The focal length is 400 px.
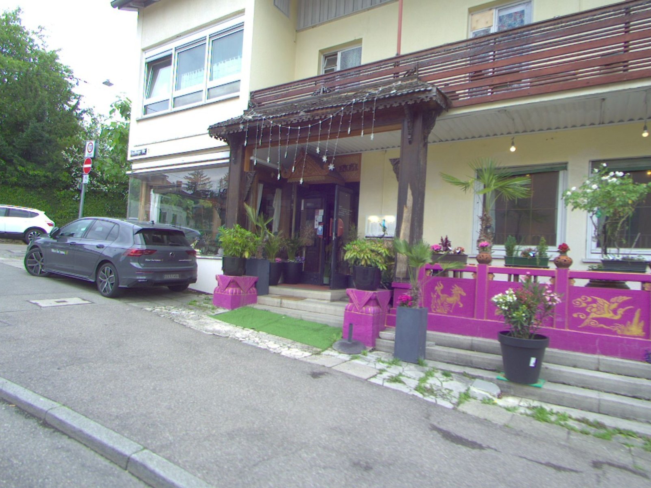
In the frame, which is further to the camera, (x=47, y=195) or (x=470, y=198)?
(x=47, y=195)

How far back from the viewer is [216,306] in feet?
25.7

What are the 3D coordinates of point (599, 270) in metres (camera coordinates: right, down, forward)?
(4.13, 0.39, 5.90)

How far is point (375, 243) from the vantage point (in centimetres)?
697

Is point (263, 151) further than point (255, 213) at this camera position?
Yes

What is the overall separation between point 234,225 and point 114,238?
7.59 ft

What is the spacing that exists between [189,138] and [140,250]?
3.53 m

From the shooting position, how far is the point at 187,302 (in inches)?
319

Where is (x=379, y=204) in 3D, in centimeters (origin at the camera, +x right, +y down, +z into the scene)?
(118, -82, 864)

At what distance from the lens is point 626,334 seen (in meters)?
4.78

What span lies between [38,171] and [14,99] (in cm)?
371

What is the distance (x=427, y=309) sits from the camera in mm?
6141

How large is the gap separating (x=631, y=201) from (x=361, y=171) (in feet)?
17.2

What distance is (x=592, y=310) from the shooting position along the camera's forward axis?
496 cm

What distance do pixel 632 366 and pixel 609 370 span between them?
240 mm

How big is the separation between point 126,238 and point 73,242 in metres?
1.45

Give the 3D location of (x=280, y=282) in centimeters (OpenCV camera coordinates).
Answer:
(-106, 89, 967)

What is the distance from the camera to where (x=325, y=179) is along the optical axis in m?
8.56

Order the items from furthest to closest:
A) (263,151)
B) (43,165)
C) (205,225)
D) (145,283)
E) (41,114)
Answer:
(205,225) > (43,165) > (41,114) > (263,151) > (145,283)

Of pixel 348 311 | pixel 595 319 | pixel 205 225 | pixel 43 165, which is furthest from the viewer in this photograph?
pixel 205 225

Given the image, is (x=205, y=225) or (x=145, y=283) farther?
(x=205, y=225)

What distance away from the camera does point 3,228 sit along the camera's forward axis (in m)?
17.3

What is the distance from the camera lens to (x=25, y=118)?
63.5 ft
